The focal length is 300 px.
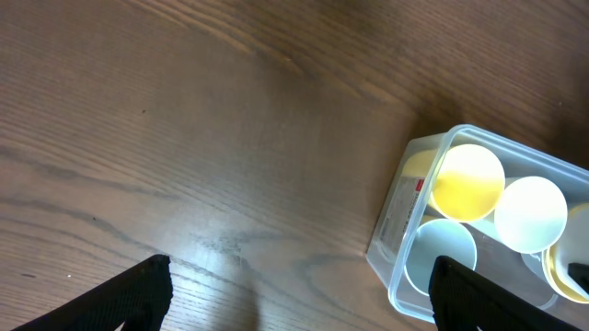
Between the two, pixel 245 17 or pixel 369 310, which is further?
pixel 369 310

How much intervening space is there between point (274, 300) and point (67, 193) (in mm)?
261

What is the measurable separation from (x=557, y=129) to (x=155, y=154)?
511mm

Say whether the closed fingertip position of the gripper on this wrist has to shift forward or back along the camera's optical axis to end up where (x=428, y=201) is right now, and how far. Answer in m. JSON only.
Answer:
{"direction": "forward", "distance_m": 0.191}

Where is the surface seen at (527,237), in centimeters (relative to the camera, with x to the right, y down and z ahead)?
(23.2, 7.2, 29.8)

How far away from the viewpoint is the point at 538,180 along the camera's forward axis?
0.964 feet

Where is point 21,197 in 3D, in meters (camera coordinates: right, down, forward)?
(-0.293, 0.033, 0.315)

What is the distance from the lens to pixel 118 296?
0.230 ft

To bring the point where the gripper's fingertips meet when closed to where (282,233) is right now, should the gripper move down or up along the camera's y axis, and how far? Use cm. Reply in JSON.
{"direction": "down", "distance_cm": 4.6}

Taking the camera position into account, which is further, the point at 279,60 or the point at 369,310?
the point at 369,310

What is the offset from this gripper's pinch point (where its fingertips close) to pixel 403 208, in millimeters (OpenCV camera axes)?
(113, 11, 219)

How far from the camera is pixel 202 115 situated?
335mm

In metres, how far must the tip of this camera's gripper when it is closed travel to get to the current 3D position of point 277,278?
0.282

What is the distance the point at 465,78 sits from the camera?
374 mm

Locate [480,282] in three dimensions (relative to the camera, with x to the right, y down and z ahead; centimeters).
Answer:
(4.5, 2.9, 7.3)

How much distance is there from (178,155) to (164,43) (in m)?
0.124

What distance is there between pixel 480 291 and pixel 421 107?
1.100 feet

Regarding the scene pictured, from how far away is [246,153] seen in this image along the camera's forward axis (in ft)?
1.130

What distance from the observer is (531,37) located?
382mm

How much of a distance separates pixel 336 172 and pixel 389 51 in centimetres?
16.0

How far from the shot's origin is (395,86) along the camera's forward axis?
36.3 cm

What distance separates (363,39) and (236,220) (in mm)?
260

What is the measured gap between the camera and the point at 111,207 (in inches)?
12.90

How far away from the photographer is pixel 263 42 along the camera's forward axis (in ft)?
1.112

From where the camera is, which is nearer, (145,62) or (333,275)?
(145,62)
